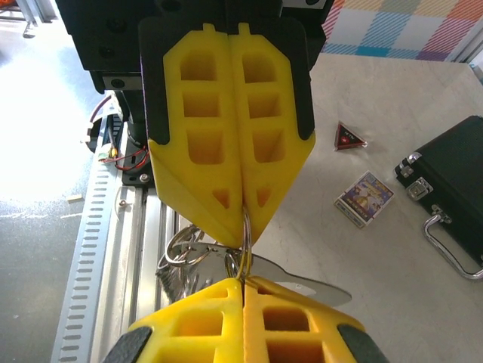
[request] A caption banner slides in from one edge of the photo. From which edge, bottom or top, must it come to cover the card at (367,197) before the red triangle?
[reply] Bottom.
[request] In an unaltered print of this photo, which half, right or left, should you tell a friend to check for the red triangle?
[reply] Right.
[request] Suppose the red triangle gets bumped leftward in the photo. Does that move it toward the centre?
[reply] Yes.
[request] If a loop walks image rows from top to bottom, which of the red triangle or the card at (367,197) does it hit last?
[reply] The card.
